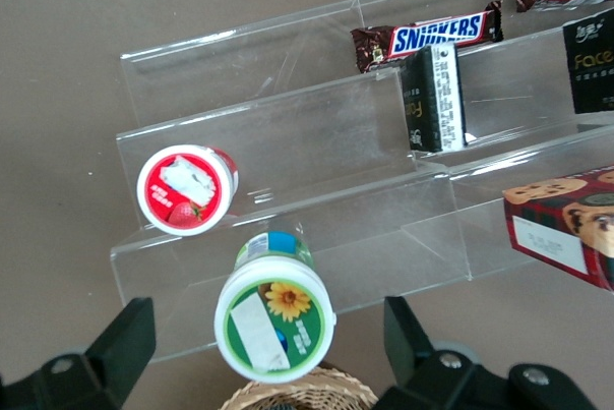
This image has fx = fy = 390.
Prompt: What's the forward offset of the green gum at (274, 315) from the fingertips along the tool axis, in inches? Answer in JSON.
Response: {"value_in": 0.7}

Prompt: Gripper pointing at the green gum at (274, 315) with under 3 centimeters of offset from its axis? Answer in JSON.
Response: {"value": true}

